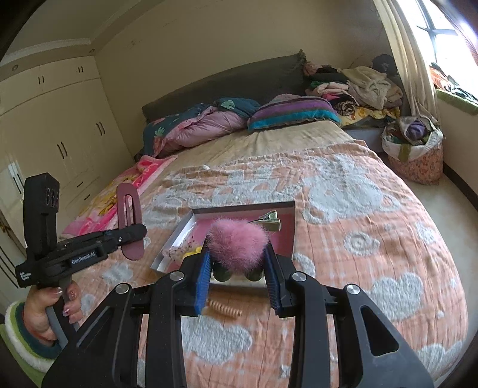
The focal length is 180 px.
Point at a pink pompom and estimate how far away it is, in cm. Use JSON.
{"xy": [236, 244], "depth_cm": 10.6}
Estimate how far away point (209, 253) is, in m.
0.106
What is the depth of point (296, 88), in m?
1.641
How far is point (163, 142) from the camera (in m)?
1.328
